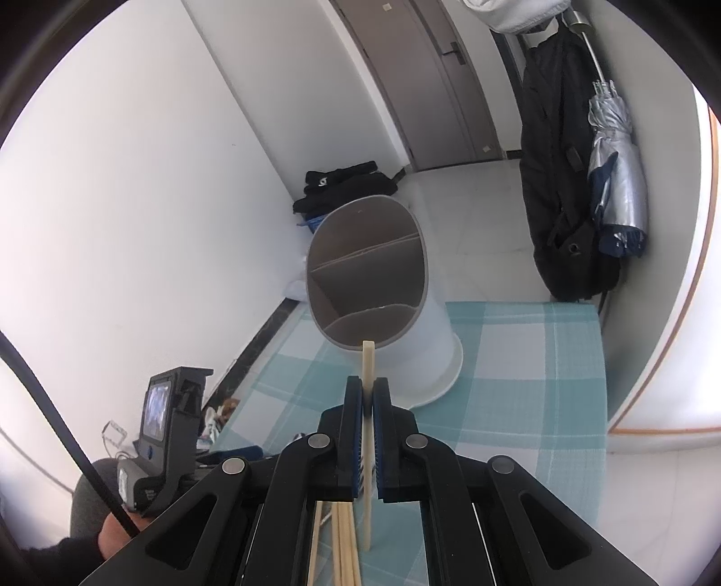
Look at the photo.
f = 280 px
> Please tell me the depth of the point at [420, 291] as seen from the camera. Give it in millimetres. A rough figure will do. Answer in a sentence.
The point at [420, 291] lies at roughly 238mm from the camera.
> Check: the point at [289, 180] nearer than 2000mm to camera? True or false?
True
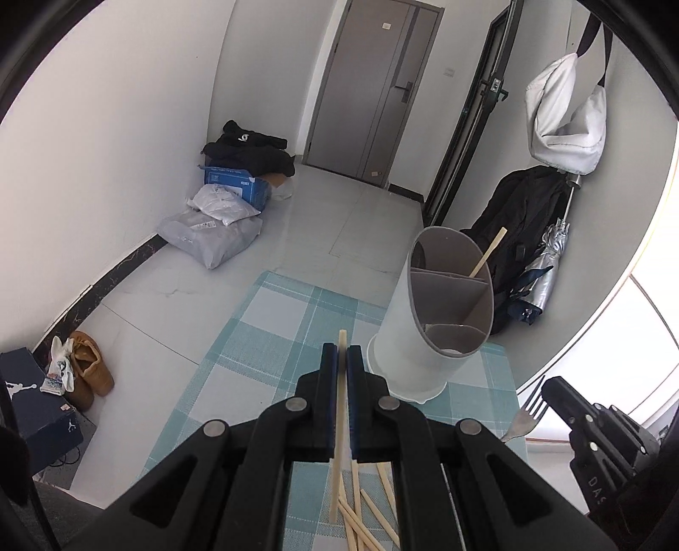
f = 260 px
> Please tell me the depth of the point at [472, 106] as seen from the camera. Give it in millimetres. A rough figure will do. Answer in a sentence.
The point at [472, 106] lies at roughly 1461mm from the camera.
> Check: the point at [461, 243] nearer than 200mm to camera? True or false?
False
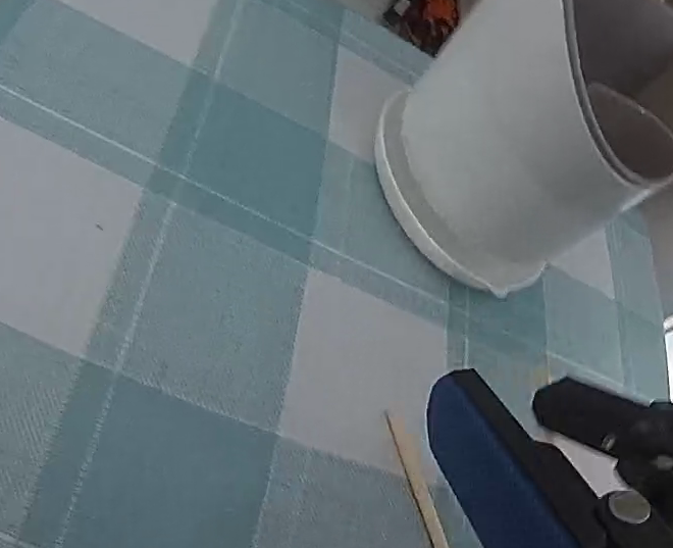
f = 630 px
> Please tell me the depth of the point at [296, 41] as seen from the camera. Give it in millimetres. A rough figure will do. Answer in a sentence.
The point at [296, 41] lies at roughly 305mm from the camera.
> Check: the point at [236, 55] nearer than 500mm to camera? True or false?
True
